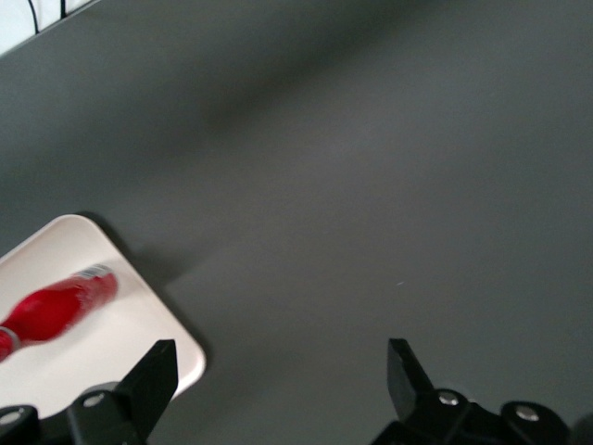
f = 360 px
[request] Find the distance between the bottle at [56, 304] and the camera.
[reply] approx. 33.6 cm
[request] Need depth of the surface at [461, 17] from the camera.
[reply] approx. 46.3 cm
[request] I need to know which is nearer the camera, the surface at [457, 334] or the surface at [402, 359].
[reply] the surface at [402, 359]
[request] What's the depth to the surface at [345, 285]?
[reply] approx. 48.5 cm
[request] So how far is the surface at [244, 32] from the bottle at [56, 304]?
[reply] approx. 36.6 cm
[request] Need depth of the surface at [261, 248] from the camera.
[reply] approx. 46.7 cm
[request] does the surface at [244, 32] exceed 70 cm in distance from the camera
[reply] no
